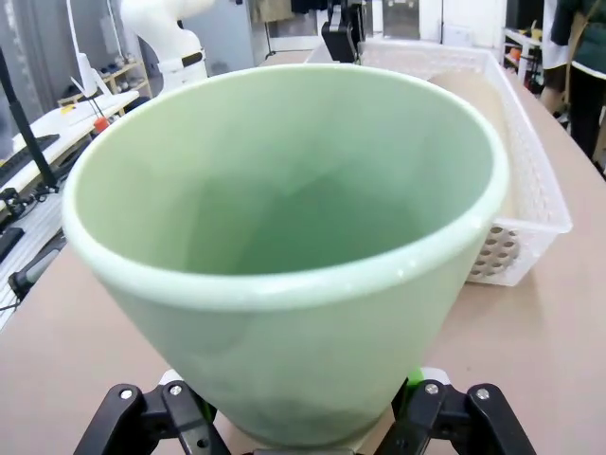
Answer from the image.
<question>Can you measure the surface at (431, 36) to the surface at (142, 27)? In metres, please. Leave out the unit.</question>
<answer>3.26</answer>
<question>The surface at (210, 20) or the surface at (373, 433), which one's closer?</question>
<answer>surface at (373, 433)</answer>
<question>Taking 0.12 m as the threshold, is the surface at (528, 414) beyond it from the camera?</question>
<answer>yes</answer>
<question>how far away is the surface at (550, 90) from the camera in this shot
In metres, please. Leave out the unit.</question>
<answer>1.55</answer>
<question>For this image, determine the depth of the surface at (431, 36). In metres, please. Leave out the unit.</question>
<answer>2.91</answer>
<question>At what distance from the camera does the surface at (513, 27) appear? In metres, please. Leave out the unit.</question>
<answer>2.65</answer>
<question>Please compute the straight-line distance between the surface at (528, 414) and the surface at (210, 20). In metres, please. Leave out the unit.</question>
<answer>4.03</answer>
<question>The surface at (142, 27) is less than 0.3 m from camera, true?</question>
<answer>no</answer>
